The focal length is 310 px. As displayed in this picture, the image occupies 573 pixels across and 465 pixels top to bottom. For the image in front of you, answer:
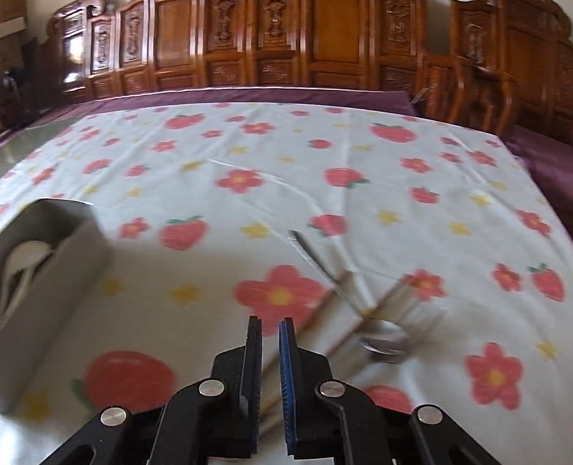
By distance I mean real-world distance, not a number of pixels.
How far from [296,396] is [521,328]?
9.36 inches

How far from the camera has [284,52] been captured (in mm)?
1108

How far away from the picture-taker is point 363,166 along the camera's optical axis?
39.8 centimetres

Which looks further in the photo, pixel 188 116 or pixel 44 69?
pixel 44 69

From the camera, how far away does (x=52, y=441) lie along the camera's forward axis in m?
0.13

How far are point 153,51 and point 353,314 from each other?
1.49 m

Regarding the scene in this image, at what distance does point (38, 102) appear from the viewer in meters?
1.39

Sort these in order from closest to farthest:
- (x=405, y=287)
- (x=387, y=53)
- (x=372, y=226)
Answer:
(x=405, y=287) < (x=372, y=226) < (x=387, y=53)

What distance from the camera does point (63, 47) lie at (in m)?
1.24

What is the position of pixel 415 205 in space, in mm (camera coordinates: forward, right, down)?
(332, 145, -31)

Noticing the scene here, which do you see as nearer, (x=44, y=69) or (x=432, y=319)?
(x=432, y=319)

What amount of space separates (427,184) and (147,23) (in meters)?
1.46

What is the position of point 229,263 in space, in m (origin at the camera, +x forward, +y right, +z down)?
(0.266, -0.049, 0.027)

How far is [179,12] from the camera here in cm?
109.4

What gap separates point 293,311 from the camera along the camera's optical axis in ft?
0.75

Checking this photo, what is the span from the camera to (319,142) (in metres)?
0.45

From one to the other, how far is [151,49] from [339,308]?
58.75 inches

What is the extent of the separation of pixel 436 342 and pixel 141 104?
128.3cm

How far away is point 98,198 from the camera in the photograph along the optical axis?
36.0cm

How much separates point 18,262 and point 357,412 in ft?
1.07

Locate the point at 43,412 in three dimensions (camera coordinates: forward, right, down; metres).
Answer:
(0.147, -0.175, 0.129)

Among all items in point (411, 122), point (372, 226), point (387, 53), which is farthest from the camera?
point (387, 53)

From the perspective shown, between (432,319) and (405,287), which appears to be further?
(405,287)
